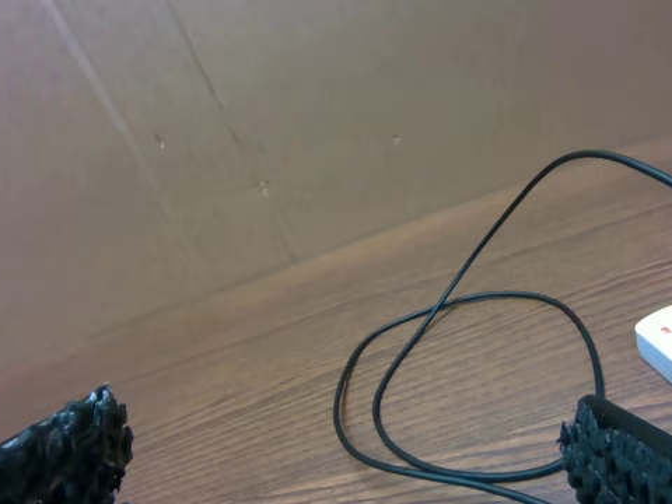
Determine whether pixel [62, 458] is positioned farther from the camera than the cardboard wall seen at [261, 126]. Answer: No.
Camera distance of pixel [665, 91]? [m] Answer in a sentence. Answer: From the viewpoint of this photo, pixel [665, 91] is 0.542 m away.
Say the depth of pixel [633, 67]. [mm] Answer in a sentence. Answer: Pixel [633, 67] is at a depth of 533 mm.
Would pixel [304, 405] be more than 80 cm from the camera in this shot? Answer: No.
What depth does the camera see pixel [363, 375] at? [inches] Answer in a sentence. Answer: In camera coordinates, pixel [363, 375] has a depth of 15.5 in.
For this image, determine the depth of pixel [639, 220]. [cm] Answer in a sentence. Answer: The z-distance from the camera to pixel [639, 220] is 42.0 cm.
